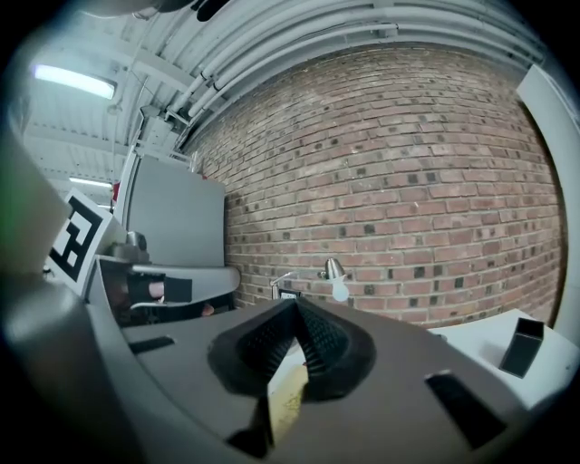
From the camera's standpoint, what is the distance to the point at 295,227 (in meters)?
0.618

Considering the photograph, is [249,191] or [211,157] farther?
[211,157]

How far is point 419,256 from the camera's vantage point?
0.388 metres

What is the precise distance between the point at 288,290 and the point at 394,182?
0.637m

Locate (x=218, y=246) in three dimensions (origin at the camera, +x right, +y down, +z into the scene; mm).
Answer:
(-422, 89, 708)

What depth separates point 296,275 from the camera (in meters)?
0.602

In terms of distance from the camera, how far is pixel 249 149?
0.805 meters

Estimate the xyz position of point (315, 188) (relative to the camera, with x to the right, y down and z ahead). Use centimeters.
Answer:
(9.4, -18.8, 58.4)

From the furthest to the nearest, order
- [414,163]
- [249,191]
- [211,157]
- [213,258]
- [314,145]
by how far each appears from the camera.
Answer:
[211,157], [249,191], [213,258], [314,145], [414,163]

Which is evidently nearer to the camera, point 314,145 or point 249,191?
point 314,145

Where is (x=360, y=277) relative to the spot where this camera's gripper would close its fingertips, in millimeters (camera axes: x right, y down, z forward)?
(258, 126, 375)

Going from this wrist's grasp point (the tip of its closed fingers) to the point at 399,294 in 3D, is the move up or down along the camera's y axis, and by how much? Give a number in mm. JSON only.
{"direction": "down", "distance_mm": 184}

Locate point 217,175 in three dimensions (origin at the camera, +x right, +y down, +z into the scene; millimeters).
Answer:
(-600, -437, 954)

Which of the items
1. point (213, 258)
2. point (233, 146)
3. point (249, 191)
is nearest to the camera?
point (213, 258)

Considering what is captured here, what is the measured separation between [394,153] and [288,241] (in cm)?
59.1

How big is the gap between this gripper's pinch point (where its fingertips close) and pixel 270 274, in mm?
596

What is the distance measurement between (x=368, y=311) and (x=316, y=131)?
0.840 m

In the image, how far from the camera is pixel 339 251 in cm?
52.4

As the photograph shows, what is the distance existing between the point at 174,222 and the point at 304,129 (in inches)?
30.77

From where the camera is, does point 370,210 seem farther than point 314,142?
No

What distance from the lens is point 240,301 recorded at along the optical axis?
763 millimetres

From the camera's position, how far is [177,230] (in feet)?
1.670

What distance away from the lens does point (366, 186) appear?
1.599 feet

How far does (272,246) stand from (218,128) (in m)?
1.323

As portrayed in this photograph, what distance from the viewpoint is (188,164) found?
105.8 centimetres

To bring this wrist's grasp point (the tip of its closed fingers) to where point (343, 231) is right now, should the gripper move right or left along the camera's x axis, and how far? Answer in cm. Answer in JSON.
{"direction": "right", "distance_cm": 19.8}

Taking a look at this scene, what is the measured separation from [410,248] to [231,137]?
1.339 m
